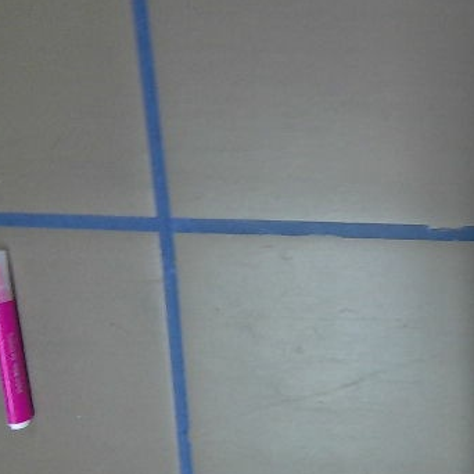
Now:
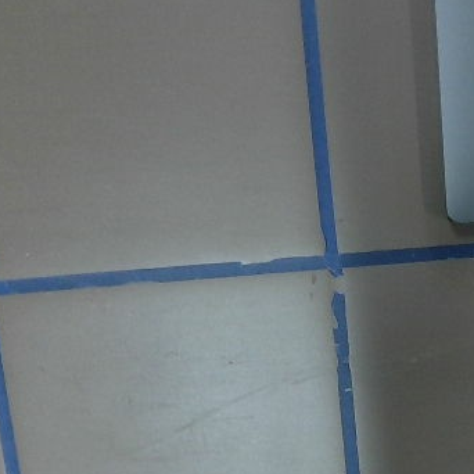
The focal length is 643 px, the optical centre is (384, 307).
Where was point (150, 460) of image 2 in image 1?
[313, 411]
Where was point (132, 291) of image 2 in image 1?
[313, 243]
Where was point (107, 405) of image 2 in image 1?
[277, 353]
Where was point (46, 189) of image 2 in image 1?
[237, 127]
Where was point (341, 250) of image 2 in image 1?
out of view
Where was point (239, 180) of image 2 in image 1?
[439, 137]
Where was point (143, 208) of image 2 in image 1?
[334, 158]
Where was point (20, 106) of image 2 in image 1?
[217, 34]
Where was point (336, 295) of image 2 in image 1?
out of view
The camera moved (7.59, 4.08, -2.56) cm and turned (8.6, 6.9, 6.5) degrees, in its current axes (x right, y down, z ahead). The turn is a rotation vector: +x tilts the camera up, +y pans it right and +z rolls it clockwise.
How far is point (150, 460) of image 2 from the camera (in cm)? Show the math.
In image 1: (313, 411)
Lens distortion: small
With the camera's turn undone = (313, 411) rotated by (-8.6, -6.9, -6.5) degrees = (248, 529)
Shift in x = 248 - 150 = 98 px
Pixels from centre = 248 - 384 = -136 px
Depth = (focal length × move right - pixels from centre × move ahead) / shift = (643 × 7.59 - (-136) × (-2.56)) / 98 = (4880.37 - 348.16) / 98 = 4532.21 / 98 = 46.2 cm
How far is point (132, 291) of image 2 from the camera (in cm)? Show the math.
In image 1: (313, 243)
Lens distortion: small
With the camera's turn undone = (313, 243) rotated by (-8.6, -6.9, -6.5) degrees = (232, 352)
Shift in x = 232 - 132 = 100 px
Pixels from centre = 232 - 384 = -152 px
Depth = (focal length × move right - pixels from centre × move ahead) / shift = (643 × 7.59 - (-152) × (-2.56)) / 100 = (4880.37 - 389.12) / 100 = 4491.25 / 100 = 44.9 cm
